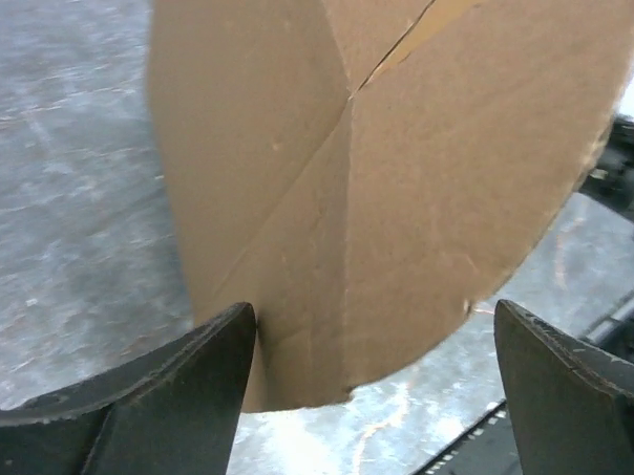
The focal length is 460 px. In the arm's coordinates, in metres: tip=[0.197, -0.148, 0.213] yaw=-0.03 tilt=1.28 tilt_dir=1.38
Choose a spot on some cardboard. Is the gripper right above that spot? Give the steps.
Cardboard: at (382, 126)
Going straight down, the gripper lands at: (372, 309)
Offset right in the picture ≈ -0.019 m (measured parallel to the ground, though from here the point appears right of the landing spot)
Offset up in the picture ≈ 0.038 m
Picture right, in the arm's axes = (cos(yaw), sin(yaw)) = (cos(-0.03), sin(-0.03)) = (1.000, -0.030)
Picture up, in the arm's axes = (-sin(yaw), cos(yaw)) = (0.030, 1.000)
Move = offset right · picture right + offset up · picture up = -0.019 · (1.000, -0.030) + 0.038 · (0.030, 1.000) = (-0.018, 0.039) m
New position = tip + move = (0.197, -0.148) + (-0.018, 0.039) = (0.179, -0.109) m
Distance to move = √((-0.018)² + 0.039²) = 0.043 m
Lined up (within 0.02 m)? 0.043 ≥ 0.02, so no
